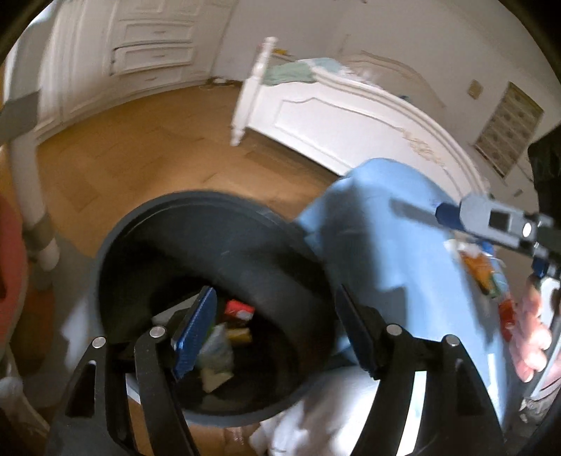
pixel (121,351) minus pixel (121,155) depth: -826 mm
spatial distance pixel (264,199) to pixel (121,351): 967 mm
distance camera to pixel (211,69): 1850 mm
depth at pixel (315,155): 1125 mm
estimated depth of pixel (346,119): 911 mm
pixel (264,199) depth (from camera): 1007 mm
